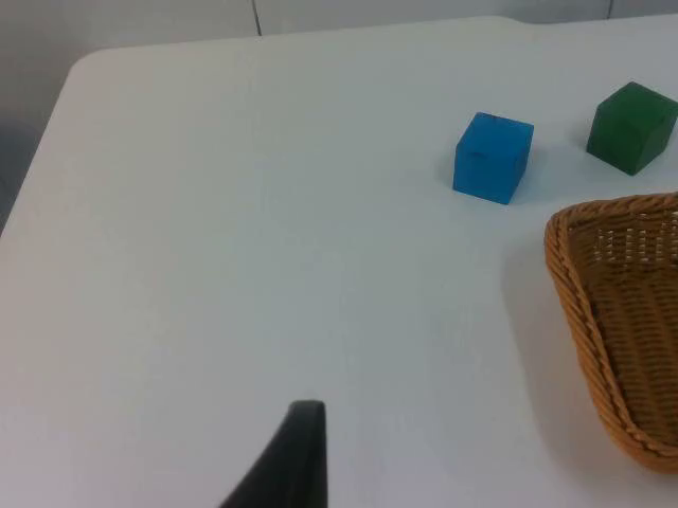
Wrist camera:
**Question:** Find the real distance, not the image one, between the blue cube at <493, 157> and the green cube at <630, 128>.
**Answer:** roughly 117 mm

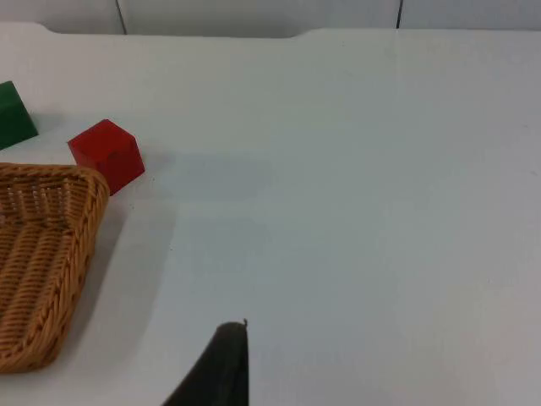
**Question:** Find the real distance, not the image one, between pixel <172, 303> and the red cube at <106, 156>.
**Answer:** roughly 165 mm

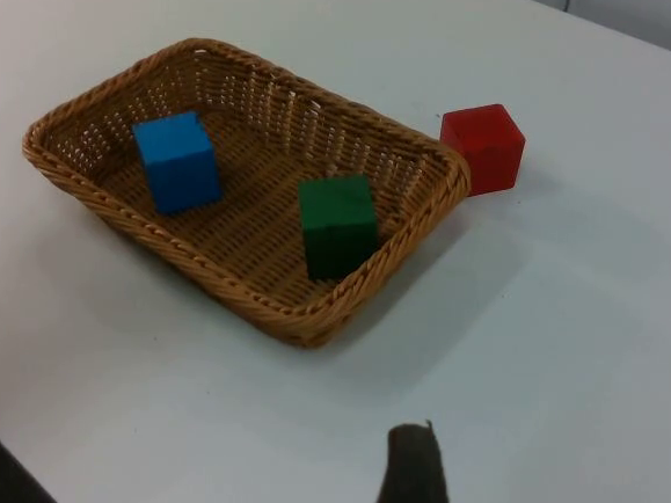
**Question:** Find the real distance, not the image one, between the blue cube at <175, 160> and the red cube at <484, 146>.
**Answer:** roughly 227 mm

